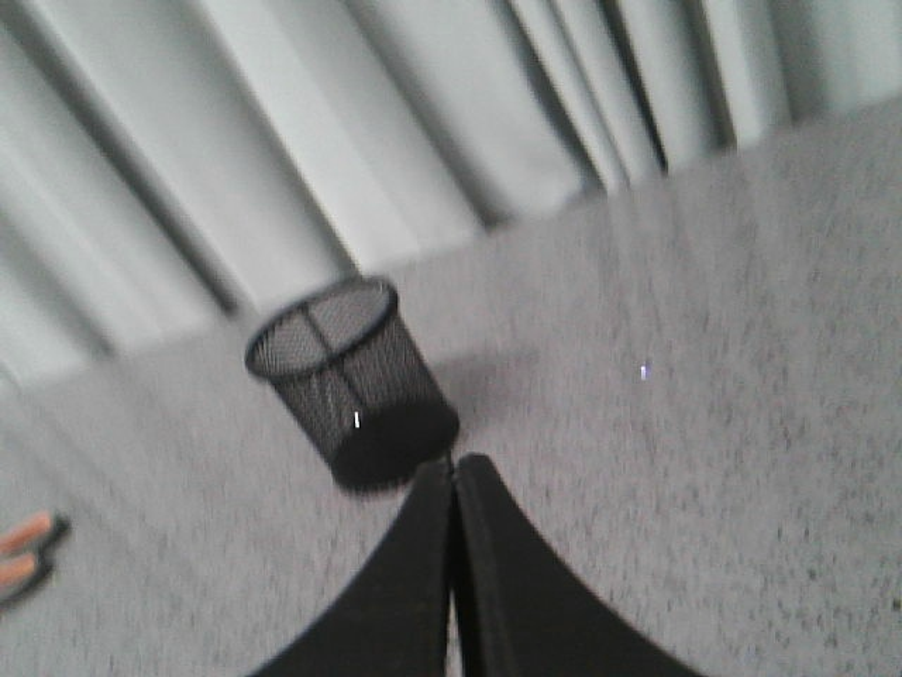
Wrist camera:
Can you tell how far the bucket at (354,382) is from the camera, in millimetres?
342 mm
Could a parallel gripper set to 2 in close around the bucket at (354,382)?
no
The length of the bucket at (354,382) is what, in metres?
0.12 m
